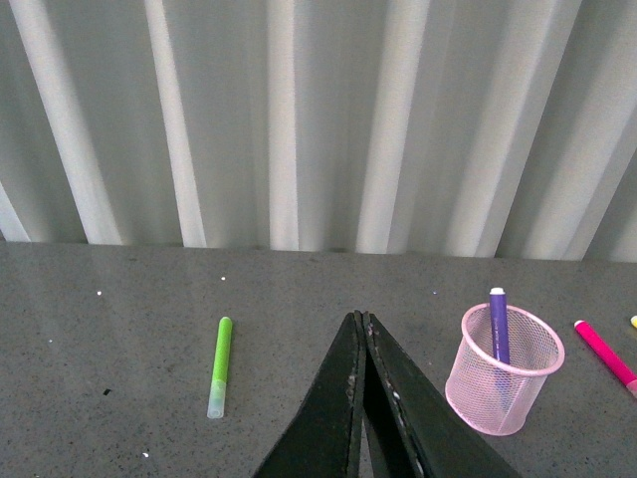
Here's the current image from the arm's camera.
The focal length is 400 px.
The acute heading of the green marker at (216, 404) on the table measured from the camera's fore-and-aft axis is 8 degrees.
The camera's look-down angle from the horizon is 29 degrees.
